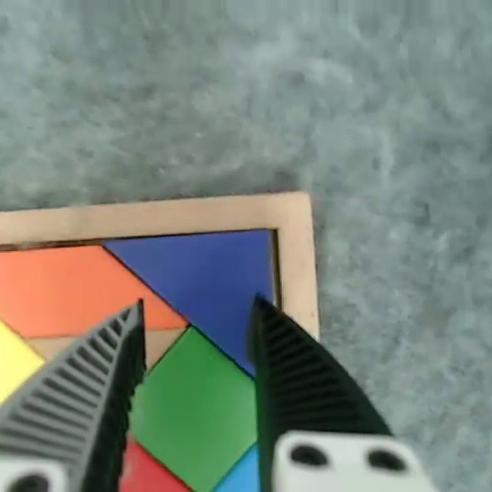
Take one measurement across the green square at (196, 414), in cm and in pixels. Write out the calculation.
True size ≈ 3.5 cm
Endpoints: (156, 459), (238, 367)
Size in pixels = √((238 − 156)² + (459 − 367)²) = 123 px
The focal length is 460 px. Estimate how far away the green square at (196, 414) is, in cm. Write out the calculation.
Distance = focal length × true size / size in pixels = 460 × 3.5 / 123 = 13.1 cm
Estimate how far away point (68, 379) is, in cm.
9.3
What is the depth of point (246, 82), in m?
0.14
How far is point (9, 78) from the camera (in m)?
0.14
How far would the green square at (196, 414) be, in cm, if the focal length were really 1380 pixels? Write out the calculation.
Distance = focal length × true size / size in pixels = 1380 × 3.5 / 123 = 39.3 cm
